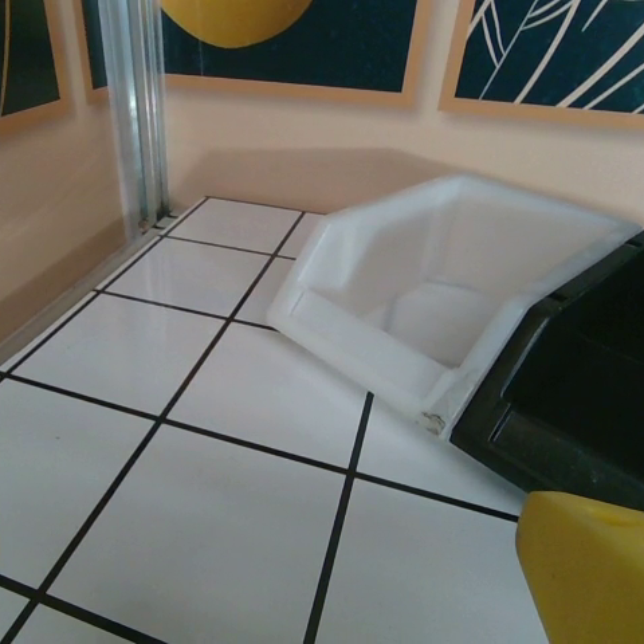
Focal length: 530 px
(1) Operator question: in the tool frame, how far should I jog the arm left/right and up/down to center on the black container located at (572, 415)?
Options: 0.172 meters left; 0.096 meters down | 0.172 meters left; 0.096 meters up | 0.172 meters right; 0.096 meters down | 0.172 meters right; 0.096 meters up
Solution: 0.172 meters right; 0.096 meters down
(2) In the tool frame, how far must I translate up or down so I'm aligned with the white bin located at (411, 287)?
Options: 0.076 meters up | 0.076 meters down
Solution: 0.076 meters down
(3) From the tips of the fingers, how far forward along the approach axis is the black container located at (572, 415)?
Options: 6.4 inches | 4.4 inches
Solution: 6.4 inches
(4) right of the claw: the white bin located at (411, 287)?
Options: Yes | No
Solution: Yes
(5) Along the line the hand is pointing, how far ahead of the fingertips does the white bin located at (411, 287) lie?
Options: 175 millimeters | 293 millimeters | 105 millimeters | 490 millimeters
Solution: 293 millimeters
